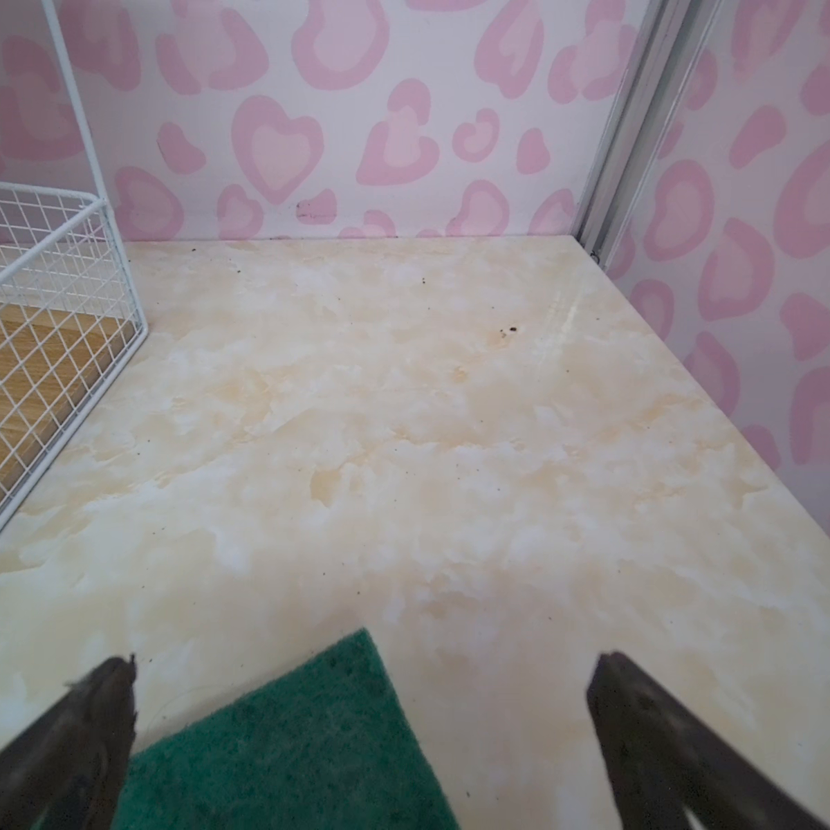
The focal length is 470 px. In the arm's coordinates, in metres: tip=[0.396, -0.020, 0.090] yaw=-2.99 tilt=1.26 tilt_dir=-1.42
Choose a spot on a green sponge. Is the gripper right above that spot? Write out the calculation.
Green sponge: at (292, 747)
Spot straight below the gripper: (352, 758)
Offset right in the image ≈ -0.018 m
Offset up in the image ≈ 0.003 m
Image right, in the arm's axes = (cos(yaw), sin(yaw)) = (cos(-2.99), sin(-2.99)) = (-0.989, -0.151)
Image up, in the arm's axes = (-sin(yaw), cos(yaw)) = (0.151, -0.989)
Move = offset right × image right + offset up × image up = -0.018 × (-0.989, -0.151) + 0.003 × (0.151, -0.989) = (0.018, 0.000) m
New position = tip + move = (0.396, -0.020) + (0.018, 0.000) = (0.414, -0.020) m
Distance to move = √(0.018² + 0.000²) = 0.018 m
Lined up (within 0.02 m)? 0.018 < 0.02, so yes
